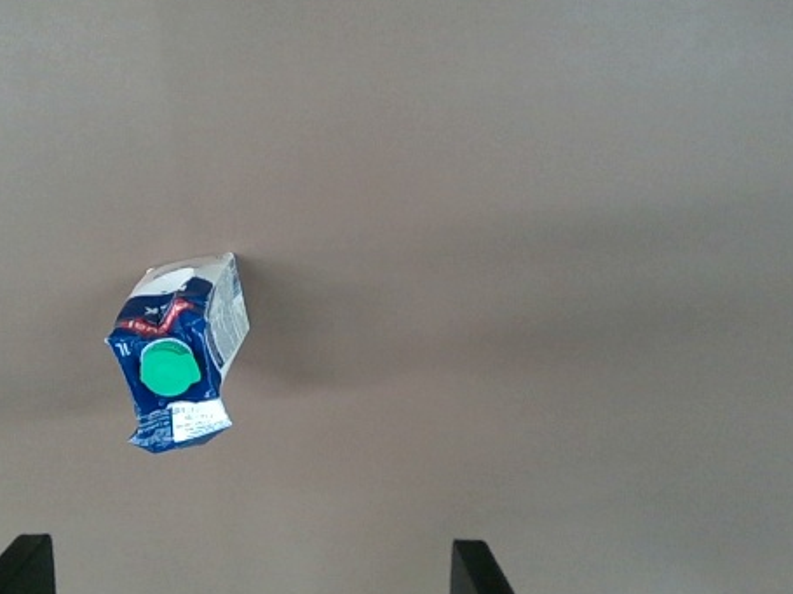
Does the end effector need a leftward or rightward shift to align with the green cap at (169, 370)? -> left
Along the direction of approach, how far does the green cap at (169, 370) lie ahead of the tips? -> 227 mm
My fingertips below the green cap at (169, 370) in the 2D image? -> yes
